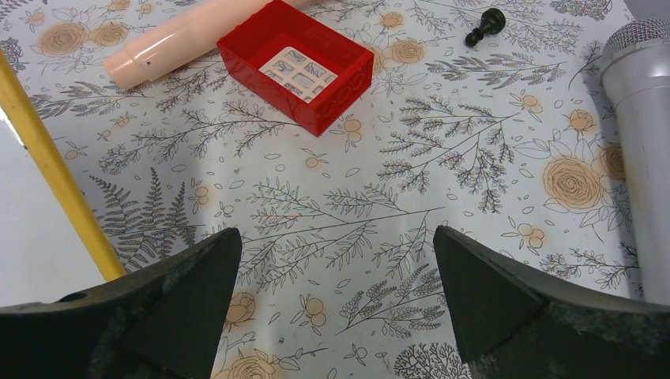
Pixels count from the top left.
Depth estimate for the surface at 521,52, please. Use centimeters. I'd estimate 28.2 centimeters.
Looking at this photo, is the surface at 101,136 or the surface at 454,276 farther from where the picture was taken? The surface at 101,136 is further.
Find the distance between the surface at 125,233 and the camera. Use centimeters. Maybe 22.2 centimeters.
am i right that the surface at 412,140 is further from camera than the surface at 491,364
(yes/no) Yes
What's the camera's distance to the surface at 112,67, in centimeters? Roughly 24.9 centimeters.
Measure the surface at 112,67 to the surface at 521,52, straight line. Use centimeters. My estimate is 32.2 centimeters.
